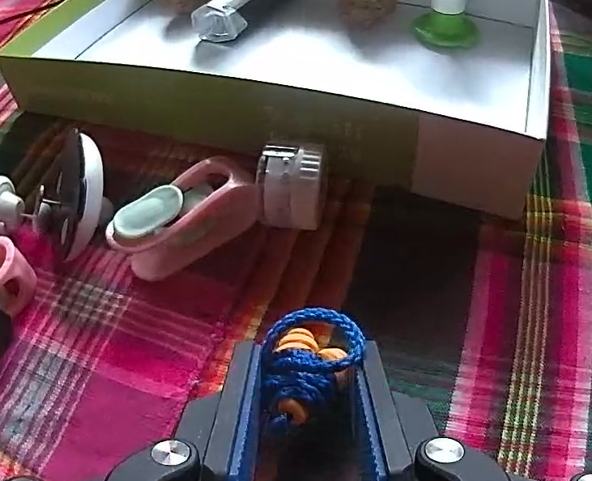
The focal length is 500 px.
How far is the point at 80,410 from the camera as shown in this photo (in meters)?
0.13

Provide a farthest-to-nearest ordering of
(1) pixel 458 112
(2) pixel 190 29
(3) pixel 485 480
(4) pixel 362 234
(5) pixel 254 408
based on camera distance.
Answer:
(2) pixel 190 29 > (1) pixel 458 112 > (4) pixel 362 234 > (5) pixel 254 408 > (3) pixel 485 480

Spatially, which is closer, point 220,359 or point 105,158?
point 220,359

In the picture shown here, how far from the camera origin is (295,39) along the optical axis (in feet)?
0.77

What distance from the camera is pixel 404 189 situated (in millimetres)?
165

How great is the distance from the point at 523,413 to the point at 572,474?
22 mm

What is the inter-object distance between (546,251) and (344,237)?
0.215 ft

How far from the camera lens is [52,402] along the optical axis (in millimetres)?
130

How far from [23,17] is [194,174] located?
28.7 centimetres

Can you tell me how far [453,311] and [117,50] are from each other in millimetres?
223

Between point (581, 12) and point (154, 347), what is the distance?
11.50 inches

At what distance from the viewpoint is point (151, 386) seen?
0.429ft

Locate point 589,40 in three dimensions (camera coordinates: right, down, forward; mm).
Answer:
(161, -109, 223)

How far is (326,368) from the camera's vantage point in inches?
4.27

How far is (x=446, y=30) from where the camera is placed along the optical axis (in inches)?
8.55

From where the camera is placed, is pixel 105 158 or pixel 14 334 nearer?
pixel 14 334

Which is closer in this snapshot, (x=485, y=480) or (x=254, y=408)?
(x=485, y=480)

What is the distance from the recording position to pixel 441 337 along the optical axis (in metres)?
0.13

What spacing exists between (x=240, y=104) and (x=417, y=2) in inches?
5.74

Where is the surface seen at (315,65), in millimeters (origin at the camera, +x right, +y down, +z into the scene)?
(9, -80, 219)

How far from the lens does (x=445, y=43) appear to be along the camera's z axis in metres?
0.22

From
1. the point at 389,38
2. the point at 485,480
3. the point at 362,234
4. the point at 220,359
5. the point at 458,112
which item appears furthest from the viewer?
the point at 389,38

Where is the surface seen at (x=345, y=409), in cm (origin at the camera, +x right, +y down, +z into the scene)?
(1.2, 4.3, 12.1)
